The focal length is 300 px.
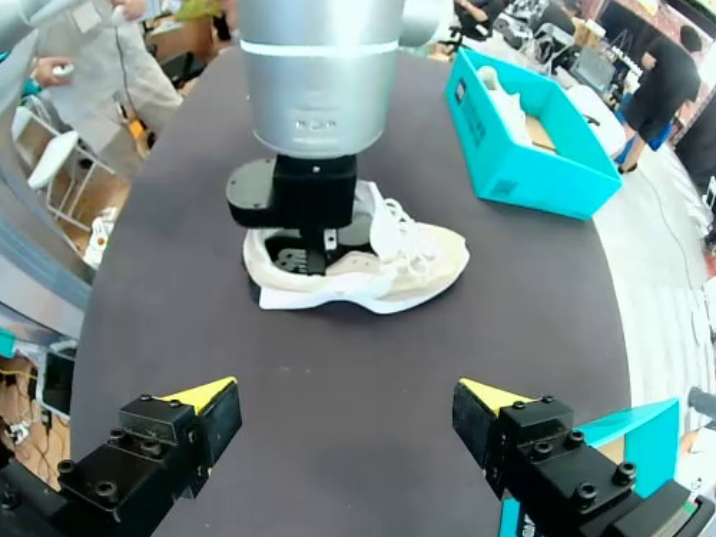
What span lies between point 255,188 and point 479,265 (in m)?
0.346

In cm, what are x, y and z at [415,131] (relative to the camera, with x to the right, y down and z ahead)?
(12.0, -28.1, 56.6)

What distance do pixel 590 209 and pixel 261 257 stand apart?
0.634 m

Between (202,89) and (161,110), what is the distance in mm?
448

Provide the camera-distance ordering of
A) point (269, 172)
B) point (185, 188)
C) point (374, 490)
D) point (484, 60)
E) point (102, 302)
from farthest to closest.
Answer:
1. point (484, 60)
2. point (185, 188)
3. point (102, 302)
4. point (374, 490)
5. point (269, 172)

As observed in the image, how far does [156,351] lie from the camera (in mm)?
330

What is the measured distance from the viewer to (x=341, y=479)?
29.5 cm

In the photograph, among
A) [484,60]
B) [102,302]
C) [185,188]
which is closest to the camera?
[102,302]

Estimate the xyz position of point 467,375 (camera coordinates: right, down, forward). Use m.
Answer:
(0.147, 0.143, 0.367)

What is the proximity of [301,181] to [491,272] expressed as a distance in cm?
34.5

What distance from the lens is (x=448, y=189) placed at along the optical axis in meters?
0.502

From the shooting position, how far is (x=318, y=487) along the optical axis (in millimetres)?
287

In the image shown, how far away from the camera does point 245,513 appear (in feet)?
0.845

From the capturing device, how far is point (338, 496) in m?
0.285

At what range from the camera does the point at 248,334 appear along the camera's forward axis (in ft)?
1.181

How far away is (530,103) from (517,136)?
0.943ft

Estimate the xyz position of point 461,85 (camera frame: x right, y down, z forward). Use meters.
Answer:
(0.228, -0.399, 0.542)

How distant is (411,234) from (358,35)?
0.245 metres

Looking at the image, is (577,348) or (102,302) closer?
(102,302)

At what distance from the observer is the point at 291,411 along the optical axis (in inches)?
12.81

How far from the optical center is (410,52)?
1.711m

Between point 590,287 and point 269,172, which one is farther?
point 590,287

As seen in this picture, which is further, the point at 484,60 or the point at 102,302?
the point at 484,60
